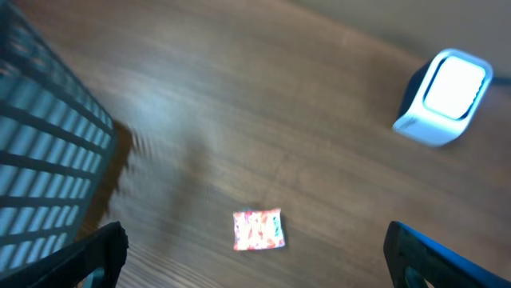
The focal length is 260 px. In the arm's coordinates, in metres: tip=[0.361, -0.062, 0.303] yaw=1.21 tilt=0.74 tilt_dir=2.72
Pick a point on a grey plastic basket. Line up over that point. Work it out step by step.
Grey plastic basket: pixel (57, 132)
Going straight down, the gripper lands at: (242, 224)
Error right in the picture ≈ -0.194 m
Error up in the picture ≈ 0.089 m
Picture right, in the arm's axes = (cos(yaw), sin(yaw)) = (cos(1.21), sin(1.21)) = (0.353, 0.936)
Picture up, in the arm's axes = (-sin(yaw), cos(yaw)) = (-0.936, 0.353)
Move = error right * picture right + error up * picture up = -0.194 * (0.353, 0.936) + 0.089 * (-0.936, 0.353) = (-0.152, -0.150) m
New position = tip + move = (0.361, -0.062) + (-0.152, -0.150) = (0.209, -0.212) m
Length of the move = sqrt((-0.152)^2 + (-0.150)^2) = 0.214 m
Lined up to begin with (within 0.02 m)? 0.214 >= 0.02, so no
